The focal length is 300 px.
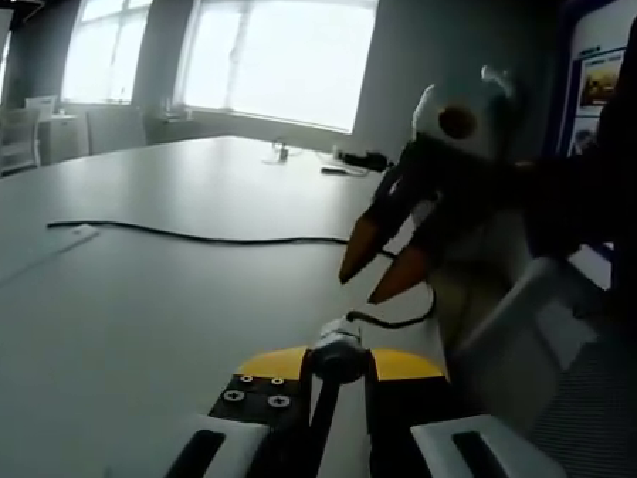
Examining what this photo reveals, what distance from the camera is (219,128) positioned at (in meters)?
2.480

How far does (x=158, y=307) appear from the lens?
0.321 metres

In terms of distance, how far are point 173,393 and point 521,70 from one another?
2.636 m

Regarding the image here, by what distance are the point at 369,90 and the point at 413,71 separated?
1.224 ft

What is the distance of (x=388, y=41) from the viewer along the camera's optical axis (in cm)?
188.1

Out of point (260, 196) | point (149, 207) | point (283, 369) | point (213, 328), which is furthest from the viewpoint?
point (260, 196)

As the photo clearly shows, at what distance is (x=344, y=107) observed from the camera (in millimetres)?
2187

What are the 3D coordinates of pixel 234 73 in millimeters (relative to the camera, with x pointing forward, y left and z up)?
(2297, 766, 1448)

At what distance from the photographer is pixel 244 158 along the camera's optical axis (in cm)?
129.1

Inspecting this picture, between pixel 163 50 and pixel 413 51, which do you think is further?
pixel 163 50

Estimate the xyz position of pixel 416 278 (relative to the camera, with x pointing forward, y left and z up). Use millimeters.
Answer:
(204, -69, -29)

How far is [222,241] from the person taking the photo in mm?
513

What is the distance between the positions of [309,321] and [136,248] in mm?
299

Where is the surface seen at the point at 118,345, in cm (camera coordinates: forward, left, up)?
(24.8, 20.8, -11.4)

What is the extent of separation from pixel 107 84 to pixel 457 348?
13.478 ft

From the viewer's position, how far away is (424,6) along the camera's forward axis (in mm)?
1691

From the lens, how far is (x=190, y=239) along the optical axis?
1.636 ft

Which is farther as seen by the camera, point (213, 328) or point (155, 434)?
point (213, 328)

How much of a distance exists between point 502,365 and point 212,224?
53.7 cm

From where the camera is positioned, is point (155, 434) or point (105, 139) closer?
point (155, 434)

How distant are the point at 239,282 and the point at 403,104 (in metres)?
2.077

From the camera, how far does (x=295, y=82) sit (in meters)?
2.209

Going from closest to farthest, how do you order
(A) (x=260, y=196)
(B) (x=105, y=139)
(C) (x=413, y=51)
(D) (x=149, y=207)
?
1. (D) (x=149, y=207)
2. (A) (x=260, y=196)
3. (B) (x=105, y=139)
4. (C) (x=413, y=51)
